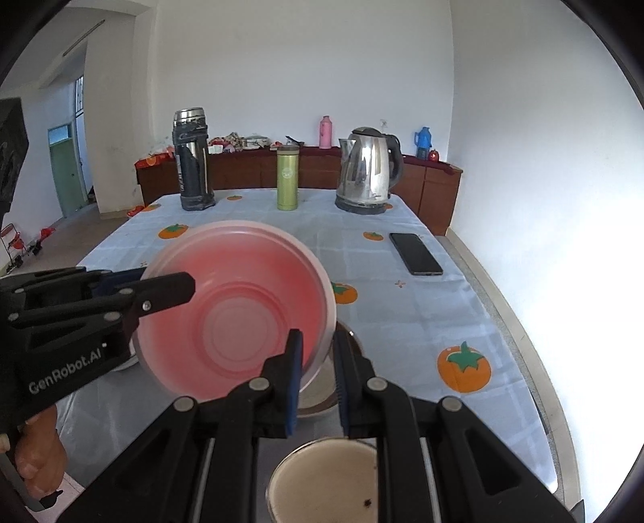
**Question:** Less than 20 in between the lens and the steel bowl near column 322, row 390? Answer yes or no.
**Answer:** yes

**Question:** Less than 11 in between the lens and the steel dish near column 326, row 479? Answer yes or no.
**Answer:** yes

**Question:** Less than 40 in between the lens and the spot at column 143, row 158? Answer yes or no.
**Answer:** no

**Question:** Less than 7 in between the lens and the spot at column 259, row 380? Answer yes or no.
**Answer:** yes

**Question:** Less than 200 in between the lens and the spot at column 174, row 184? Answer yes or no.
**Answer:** yes

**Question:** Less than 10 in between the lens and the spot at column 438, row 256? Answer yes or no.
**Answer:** no

